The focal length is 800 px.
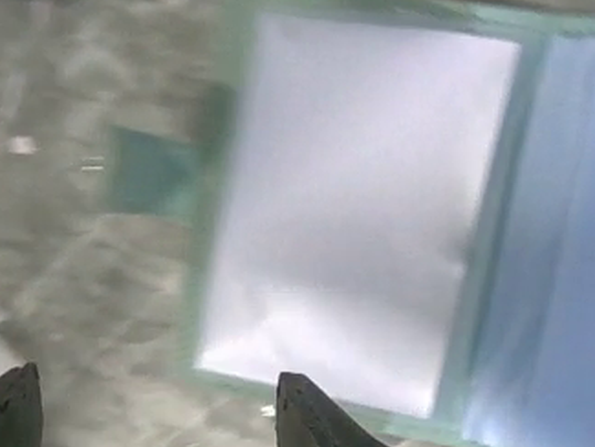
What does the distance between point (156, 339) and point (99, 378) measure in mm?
25

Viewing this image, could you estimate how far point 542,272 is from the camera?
0.195m

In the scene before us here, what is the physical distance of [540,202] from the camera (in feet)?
0.637

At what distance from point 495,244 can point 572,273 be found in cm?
1.8

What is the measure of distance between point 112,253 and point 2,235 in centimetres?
4.1

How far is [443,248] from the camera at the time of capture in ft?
0.662

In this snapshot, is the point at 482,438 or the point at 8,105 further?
the point at 8,105

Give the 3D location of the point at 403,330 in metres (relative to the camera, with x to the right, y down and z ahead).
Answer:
(0.026, 0.028, 0.207)

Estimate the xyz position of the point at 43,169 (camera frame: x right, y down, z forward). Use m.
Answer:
(-0.078, -0.017, 0.238)

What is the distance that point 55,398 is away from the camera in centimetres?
24.4

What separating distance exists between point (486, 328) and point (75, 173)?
0.124m

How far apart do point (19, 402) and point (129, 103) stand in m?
0.123

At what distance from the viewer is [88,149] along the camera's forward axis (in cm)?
23.3

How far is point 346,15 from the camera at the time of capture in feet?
0.673

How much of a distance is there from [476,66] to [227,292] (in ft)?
0.282

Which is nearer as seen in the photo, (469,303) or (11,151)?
(469,303)

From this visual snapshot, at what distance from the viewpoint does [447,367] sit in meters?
0.203

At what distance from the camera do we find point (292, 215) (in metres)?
0.214

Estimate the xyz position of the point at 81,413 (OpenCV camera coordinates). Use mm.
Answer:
(-68, 60, 241)

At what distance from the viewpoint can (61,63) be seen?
0.766ft
